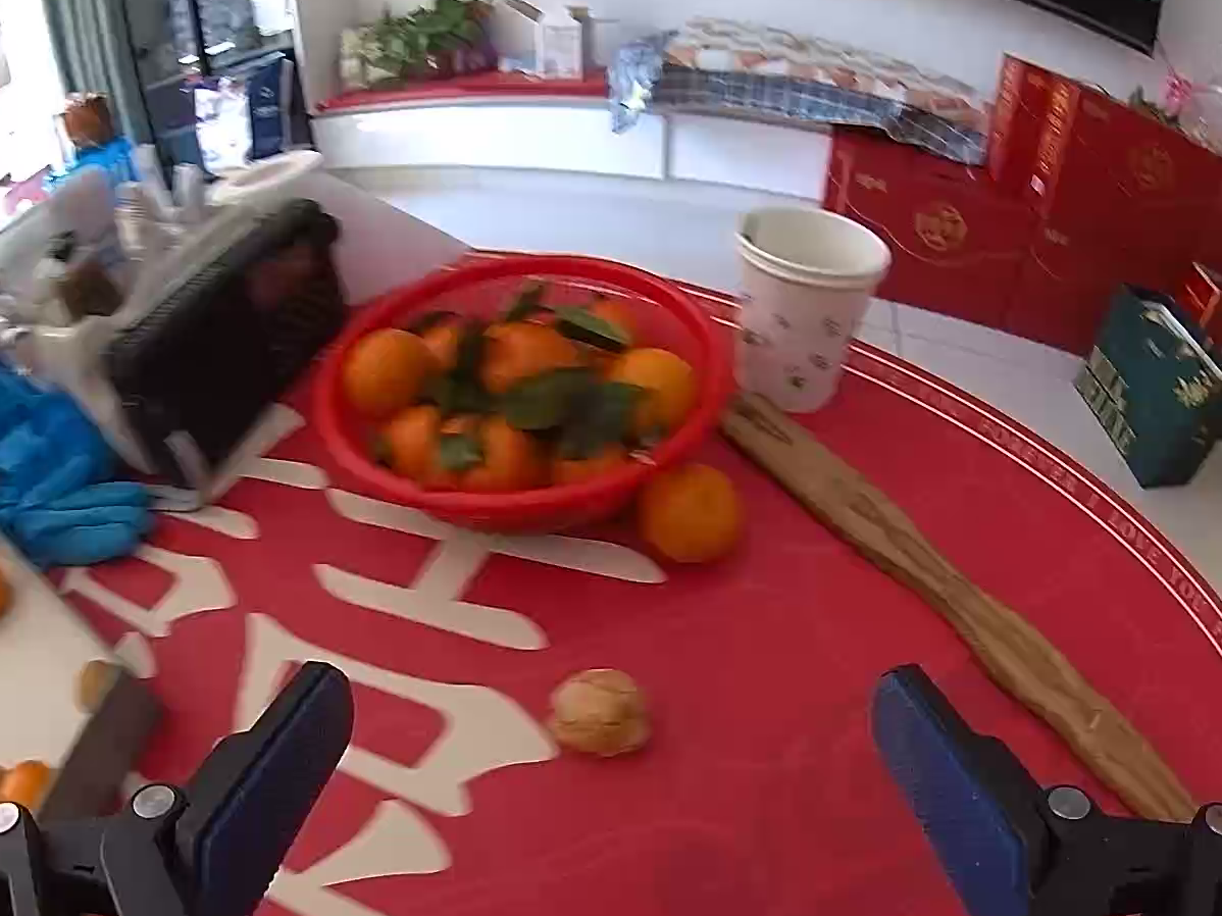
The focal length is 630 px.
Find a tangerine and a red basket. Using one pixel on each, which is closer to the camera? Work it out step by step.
Tangerine: at (692, 513), depth ≈ 22.3 cm
Red basket: at (476, 288), depth ≈ 30.5 cm
Compare the depths: 22.3 < 30.5
Closer: tangerine
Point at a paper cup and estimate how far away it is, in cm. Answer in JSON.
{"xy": [810, 269], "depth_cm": 23.5}
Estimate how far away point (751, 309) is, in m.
0.27
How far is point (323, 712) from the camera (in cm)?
9.2
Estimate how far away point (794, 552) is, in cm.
24.4
